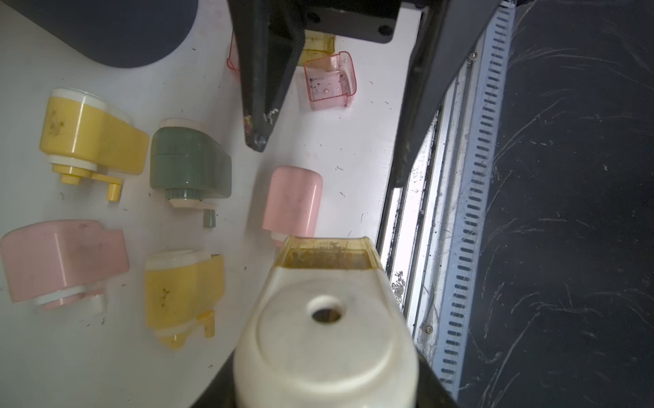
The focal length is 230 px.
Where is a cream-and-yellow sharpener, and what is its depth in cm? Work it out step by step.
Position in the image: (92, 136)
Endpoints: (76, 184), (107, 103)
Span in the image = sqrt((107 - 76)^2 + (184 - 103)^2) = 87 px
True span ≈ 8.3 cm
Distance = focal length * true span / span in the image = 230 * 8.3 / 87 = 21.9 cm
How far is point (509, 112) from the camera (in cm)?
31.7
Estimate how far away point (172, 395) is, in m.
0.27
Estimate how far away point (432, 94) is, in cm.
8.4
